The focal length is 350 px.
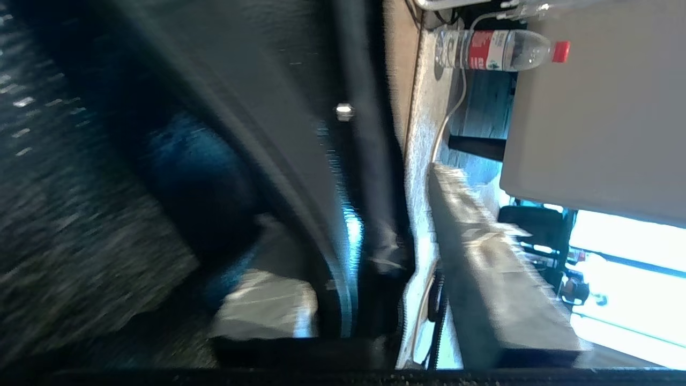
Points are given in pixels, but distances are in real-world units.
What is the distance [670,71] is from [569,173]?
20.3 cm

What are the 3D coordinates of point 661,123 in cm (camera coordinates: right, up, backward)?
(51.0, 11.2, -53.9)

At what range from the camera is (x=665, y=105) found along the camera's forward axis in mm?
533

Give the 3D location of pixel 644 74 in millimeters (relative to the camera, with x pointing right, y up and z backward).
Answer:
(484, 190, -539)

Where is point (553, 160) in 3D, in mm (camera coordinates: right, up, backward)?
(386, 61, -618)

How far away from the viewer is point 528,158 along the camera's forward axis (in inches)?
25.17

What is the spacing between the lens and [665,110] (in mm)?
534

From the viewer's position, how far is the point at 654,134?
54.4cm

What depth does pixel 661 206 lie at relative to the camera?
1.801 feet

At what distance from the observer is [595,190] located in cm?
58.9

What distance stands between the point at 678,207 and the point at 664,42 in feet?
0.849

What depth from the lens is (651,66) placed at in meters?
0.534

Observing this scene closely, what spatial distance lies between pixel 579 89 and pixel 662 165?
178 mm

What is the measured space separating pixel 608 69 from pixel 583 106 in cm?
6.6

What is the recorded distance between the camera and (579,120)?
592 mm

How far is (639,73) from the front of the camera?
54.2 centimetres
